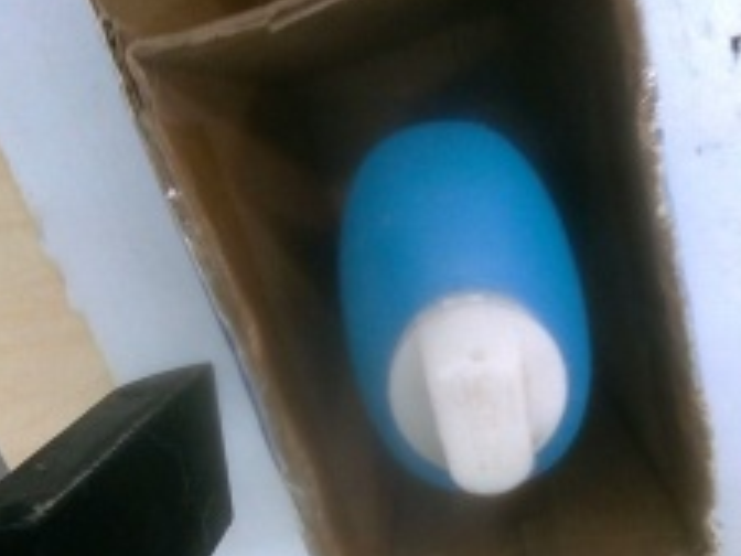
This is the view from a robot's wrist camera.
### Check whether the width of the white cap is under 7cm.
Yep.

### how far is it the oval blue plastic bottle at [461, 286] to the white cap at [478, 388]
Measured point to point, the oval blue plastic bottle at [461, 286] and the white cap at [478, 388] are 2.1cm apart.

